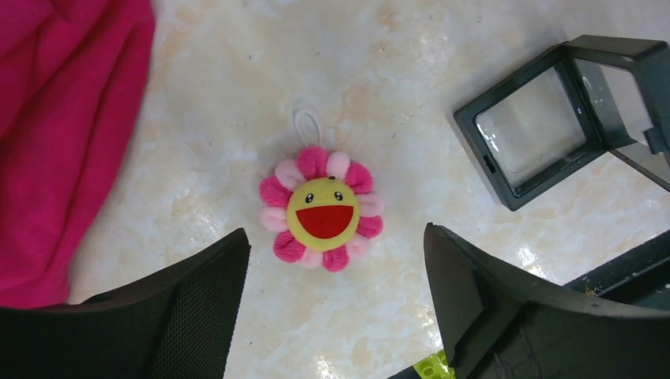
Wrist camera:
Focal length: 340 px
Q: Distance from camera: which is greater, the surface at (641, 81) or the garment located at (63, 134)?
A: My answer is the garment located at (63, 134).
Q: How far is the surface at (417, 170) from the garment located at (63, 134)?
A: Around 18.1 cm, point to point.
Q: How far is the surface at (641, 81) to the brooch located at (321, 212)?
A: My estimate is 14.2 cm.
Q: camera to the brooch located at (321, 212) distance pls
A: The brooch located at (321, 212) sits about 18.2 cm away.
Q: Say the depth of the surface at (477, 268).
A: I'd estimate 9.8 cm.
